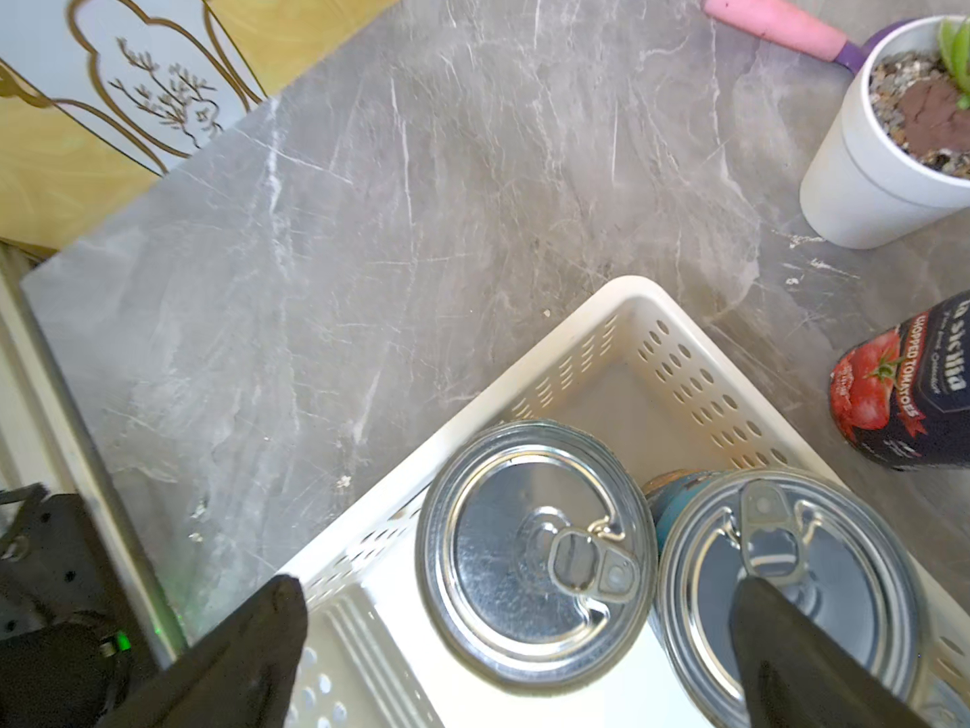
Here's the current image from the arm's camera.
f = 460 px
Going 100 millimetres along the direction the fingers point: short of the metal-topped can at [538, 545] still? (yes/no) No.
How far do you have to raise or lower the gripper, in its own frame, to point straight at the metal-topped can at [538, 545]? Down 48 millimetres.
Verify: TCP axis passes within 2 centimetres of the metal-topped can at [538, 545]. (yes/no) No.
